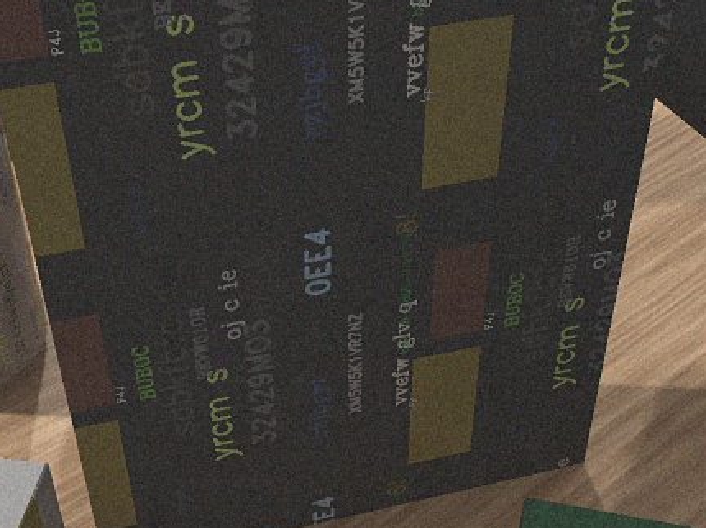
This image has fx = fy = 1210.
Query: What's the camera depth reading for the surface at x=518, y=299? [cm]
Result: The depth is 45.9 cm.
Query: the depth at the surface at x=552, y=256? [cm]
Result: Somewhere near 45.0 cm.
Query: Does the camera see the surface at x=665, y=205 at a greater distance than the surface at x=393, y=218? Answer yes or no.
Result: Yes
